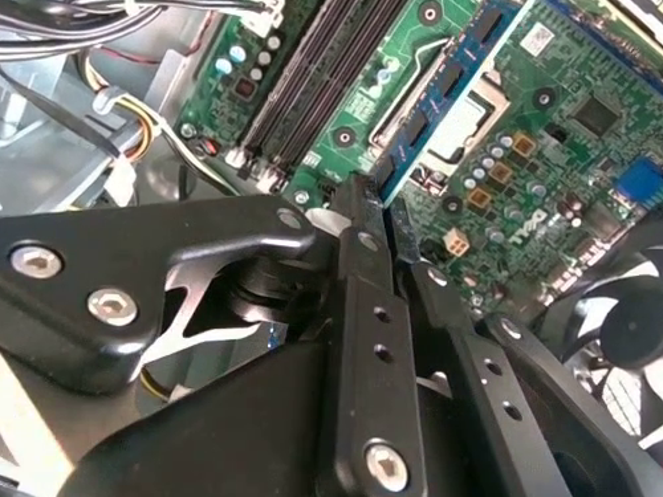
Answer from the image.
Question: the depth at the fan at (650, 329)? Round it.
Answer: 22 cm.

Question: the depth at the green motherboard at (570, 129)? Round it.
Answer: 28 cm.

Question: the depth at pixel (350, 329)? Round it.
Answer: 9 cm.

